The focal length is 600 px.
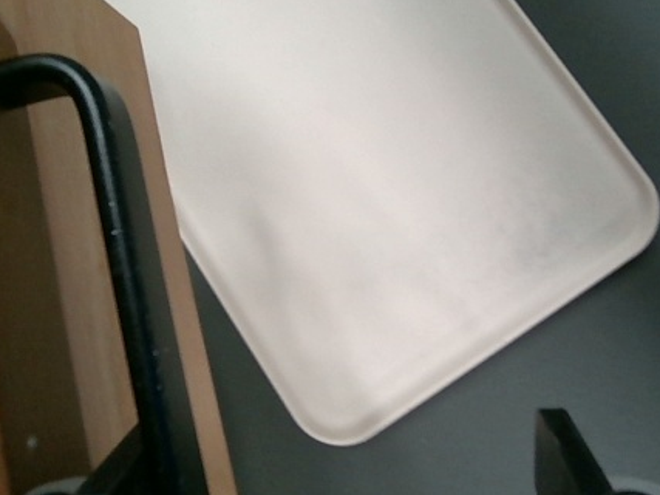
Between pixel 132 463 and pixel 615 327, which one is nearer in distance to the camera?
pixel 132 463

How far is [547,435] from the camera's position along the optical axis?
0.123 meters

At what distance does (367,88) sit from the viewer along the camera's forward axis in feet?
1.302

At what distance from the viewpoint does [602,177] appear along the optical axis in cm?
36.5

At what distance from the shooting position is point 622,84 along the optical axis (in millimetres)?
364

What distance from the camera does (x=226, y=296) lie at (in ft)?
1.352

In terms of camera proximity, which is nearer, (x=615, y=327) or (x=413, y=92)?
(x=615, y=327)

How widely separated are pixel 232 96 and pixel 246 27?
0.050 meters

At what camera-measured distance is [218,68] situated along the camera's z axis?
41.8 cm

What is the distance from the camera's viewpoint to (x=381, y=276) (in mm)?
391

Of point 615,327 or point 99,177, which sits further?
point 615,327

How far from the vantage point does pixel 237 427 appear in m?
0.410

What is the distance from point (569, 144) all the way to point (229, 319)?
25.3 centimetres

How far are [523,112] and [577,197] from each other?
0.215ft

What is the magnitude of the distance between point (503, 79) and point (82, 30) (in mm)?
262

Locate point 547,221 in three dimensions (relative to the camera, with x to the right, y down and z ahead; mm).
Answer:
(140, -16, 371)

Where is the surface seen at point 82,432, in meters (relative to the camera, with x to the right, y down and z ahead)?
(-0.063, 0.047, 0.162)
